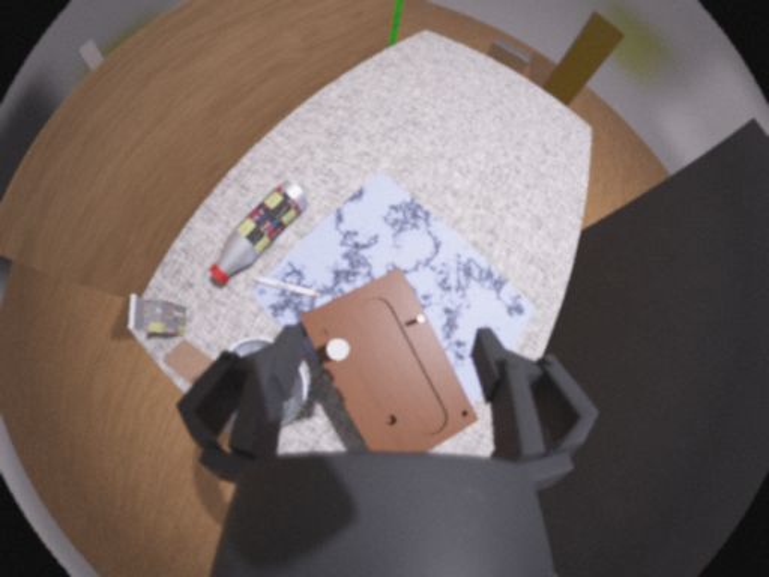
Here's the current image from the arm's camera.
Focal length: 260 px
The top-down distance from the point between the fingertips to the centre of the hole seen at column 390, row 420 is 3 inches.
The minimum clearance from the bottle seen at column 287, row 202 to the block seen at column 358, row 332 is 4 inches.
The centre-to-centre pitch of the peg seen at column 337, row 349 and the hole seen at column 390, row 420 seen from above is 3 inches.
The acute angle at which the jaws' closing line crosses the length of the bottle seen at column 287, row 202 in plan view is 52°.
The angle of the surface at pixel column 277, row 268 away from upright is 87°.
